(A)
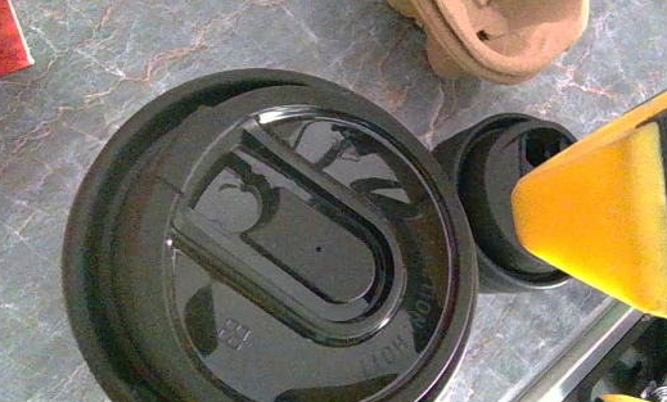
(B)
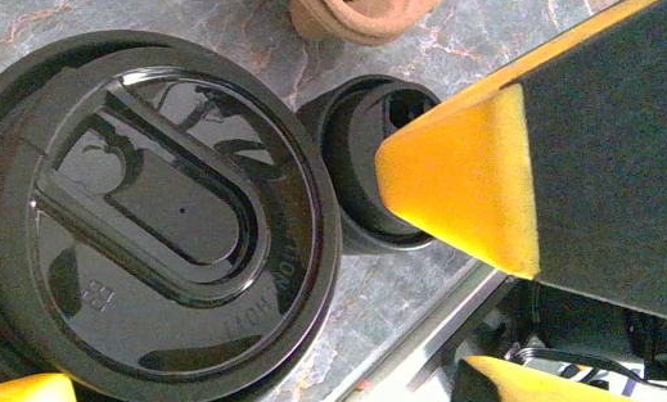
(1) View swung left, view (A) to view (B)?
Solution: No.
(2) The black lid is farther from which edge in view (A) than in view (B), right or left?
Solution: Left.
